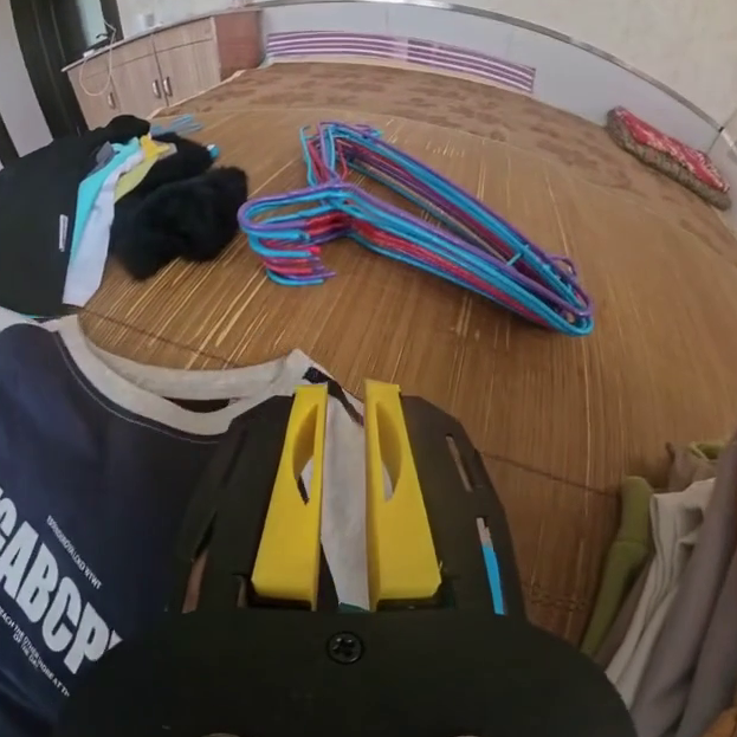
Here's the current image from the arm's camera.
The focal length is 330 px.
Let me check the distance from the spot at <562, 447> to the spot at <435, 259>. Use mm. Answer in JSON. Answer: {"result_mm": 218}
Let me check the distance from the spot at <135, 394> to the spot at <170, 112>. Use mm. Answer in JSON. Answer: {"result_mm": 1146}
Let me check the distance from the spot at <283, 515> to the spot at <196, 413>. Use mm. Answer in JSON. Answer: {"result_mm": 200}
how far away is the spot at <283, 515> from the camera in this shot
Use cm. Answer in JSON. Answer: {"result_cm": 6.9}
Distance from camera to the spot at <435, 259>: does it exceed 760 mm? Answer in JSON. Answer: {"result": false}
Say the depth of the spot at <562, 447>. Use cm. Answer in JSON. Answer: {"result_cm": 26.2}
